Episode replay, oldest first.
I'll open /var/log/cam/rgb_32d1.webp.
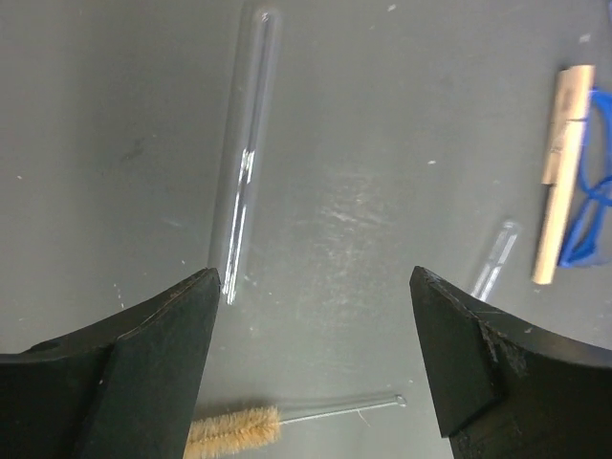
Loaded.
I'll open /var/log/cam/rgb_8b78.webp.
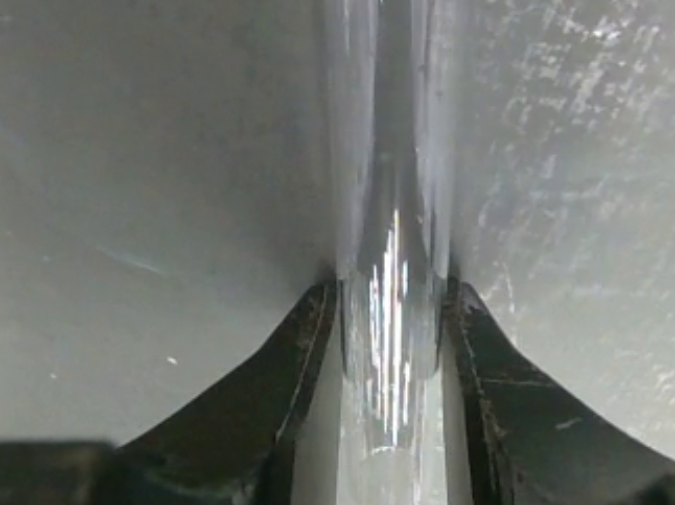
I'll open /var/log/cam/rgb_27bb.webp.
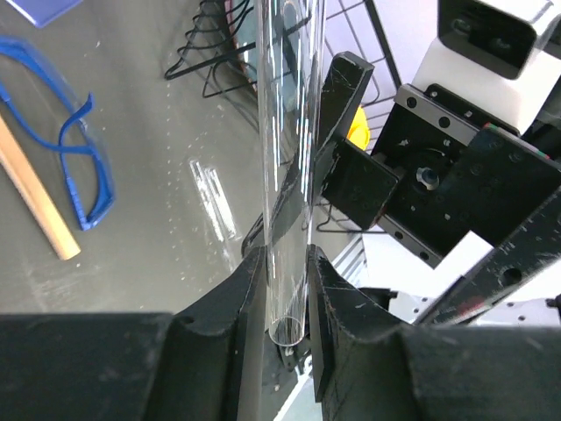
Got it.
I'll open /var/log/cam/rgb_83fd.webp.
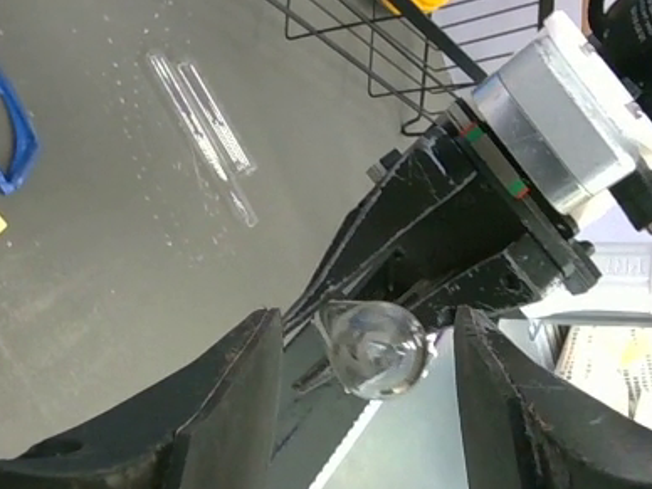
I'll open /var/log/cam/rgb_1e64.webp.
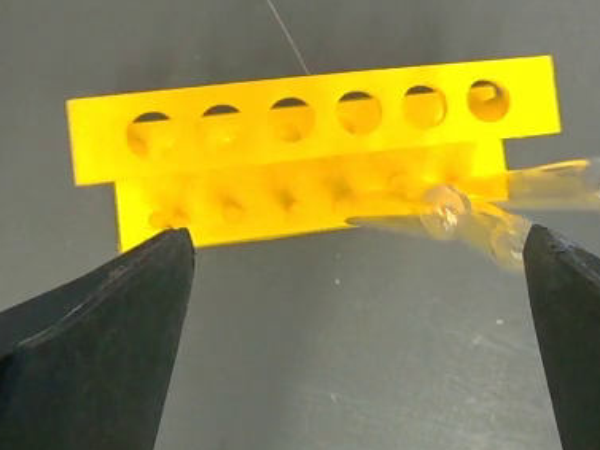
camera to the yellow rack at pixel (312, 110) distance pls Its depth is about 28.8 cm.
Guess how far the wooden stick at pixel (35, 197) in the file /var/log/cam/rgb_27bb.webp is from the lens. About 24.5 cm.
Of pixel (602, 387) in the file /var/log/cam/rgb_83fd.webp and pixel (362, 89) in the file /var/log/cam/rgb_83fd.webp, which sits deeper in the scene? Pixel (602, 387) in the file /var/log/cam/rgb_83fd.webp is farther.
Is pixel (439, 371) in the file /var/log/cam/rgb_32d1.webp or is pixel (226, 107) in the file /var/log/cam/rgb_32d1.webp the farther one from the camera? Pixel (226, 107) in the file /var/log/cam/rgb_32d1.webp.
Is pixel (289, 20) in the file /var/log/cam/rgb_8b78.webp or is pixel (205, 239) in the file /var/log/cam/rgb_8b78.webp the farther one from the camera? My answer is pixel (205, 239) in the file /var/log/cam/rgb_8b78.webp.
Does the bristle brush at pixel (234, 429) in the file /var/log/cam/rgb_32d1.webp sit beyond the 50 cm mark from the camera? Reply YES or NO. NO
